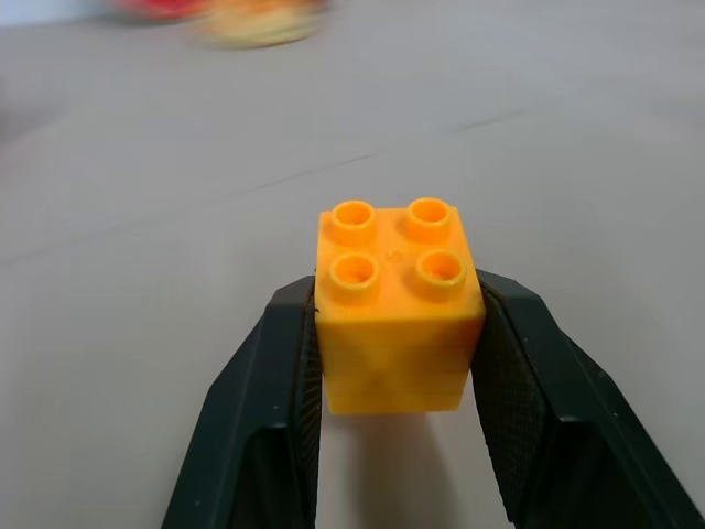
1. Please give distance of the spot at pixel [415, 470] from the yellow-orange cube at [397, 305]. Measure in cm.
Approx. 4.4 centimetres.
2. If I drew a straight line from the spot at pixel [375, 401] to the spot at pixel [331, 313], how long would it be (cm)?
Approx. 3.4 centimetres.
3. whats closer to the camera the spot at pixel [477, 301] or the spot at pixel [459, 395]
The spot at pixel [477, 301].
4. Depth to the yellow-orange cube at [397, 305], please. Measure in cm.
Approx. 7.8 centimetres.
